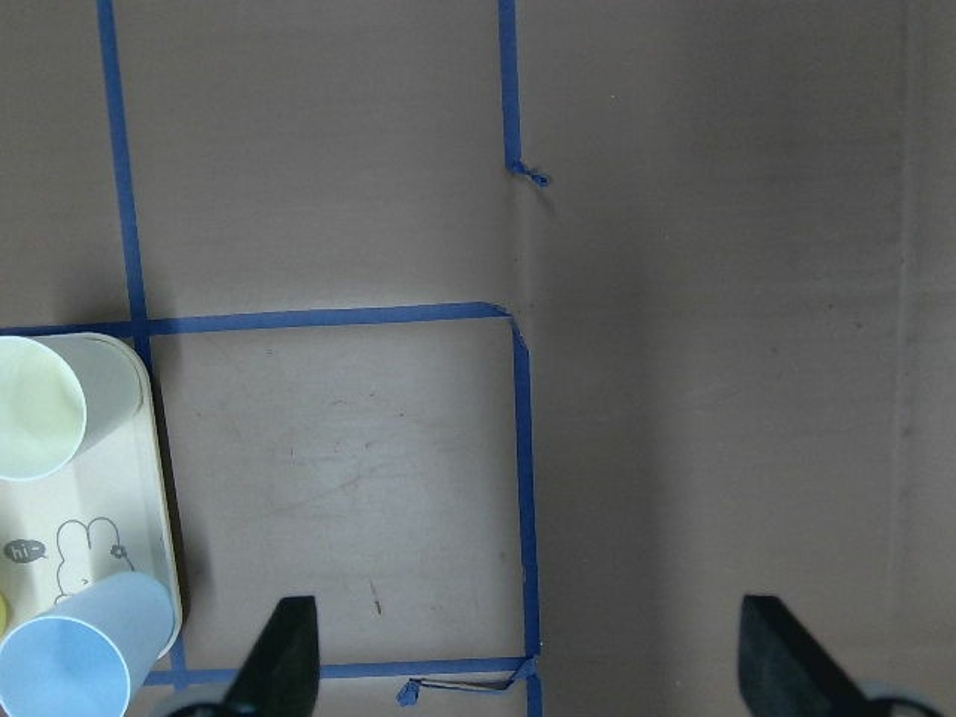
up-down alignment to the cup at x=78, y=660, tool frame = Down by 0.162 metres.
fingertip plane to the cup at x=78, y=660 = 0.257 metres.
